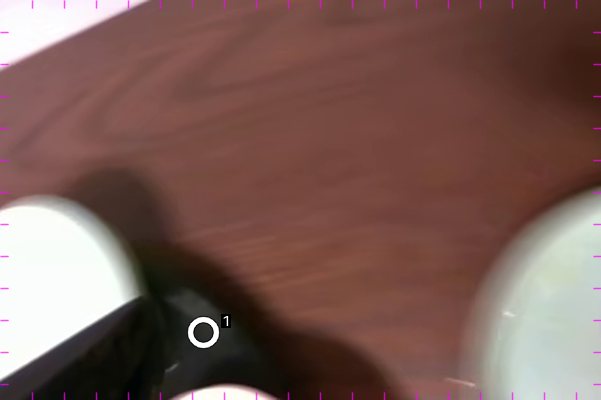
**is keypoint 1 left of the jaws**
Yes.

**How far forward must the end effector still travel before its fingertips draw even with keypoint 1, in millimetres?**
174 millimeters.

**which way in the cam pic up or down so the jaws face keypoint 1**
Down.

